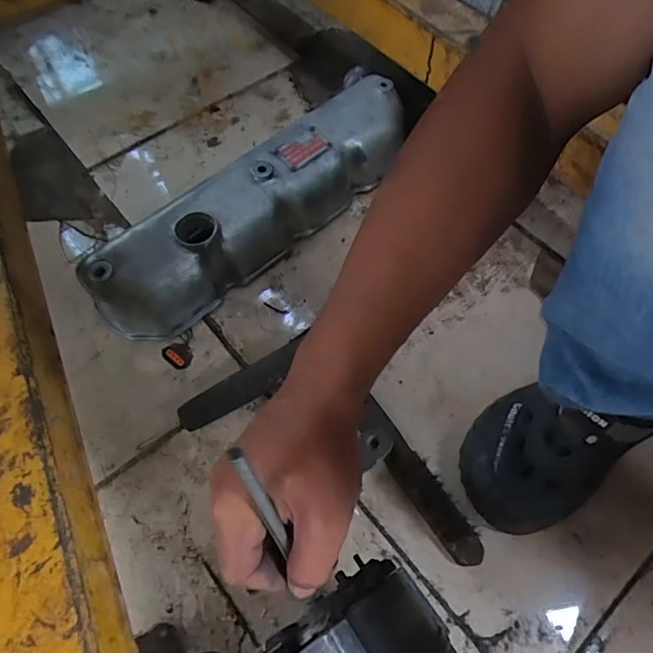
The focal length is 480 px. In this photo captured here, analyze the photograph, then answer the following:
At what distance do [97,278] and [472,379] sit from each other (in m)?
0.43

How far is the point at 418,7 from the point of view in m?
0.58

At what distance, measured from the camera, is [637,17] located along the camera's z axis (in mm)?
195

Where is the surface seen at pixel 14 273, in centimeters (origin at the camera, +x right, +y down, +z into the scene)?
(-26.9, -4.5, 41.3)

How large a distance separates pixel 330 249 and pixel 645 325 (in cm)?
41.6

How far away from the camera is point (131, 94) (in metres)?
0.76

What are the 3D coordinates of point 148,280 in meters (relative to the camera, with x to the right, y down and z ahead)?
(-0.189, -0.049, 0.509)

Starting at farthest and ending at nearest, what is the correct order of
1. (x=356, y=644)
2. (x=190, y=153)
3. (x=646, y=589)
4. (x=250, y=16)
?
1. (x=250, y=16)
2. (x=190, y=153)
3. (x=646, y=589)
4. (x=356, y=644)

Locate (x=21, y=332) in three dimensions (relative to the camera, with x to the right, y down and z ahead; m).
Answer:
(-0.238, 0.005, 0.374)

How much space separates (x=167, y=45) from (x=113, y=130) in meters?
0.25

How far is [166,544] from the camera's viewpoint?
1.503ft

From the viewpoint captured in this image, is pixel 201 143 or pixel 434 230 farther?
pixel 201 143

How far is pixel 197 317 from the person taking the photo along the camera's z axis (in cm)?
56.3

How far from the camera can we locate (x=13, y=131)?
700 mm

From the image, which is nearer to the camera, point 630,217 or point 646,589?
point 630,217

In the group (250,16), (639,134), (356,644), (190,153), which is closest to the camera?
(639,134)

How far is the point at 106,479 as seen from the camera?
1.583 ft

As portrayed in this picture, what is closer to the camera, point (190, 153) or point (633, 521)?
point (633, 521)

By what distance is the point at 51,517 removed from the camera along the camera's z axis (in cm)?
31.3

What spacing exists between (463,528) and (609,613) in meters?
0.15

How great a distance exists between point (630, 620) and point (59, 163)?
850 millimetres

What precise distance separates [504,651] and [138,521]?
35.9 centimetres

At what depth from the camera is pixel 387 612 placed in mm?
310
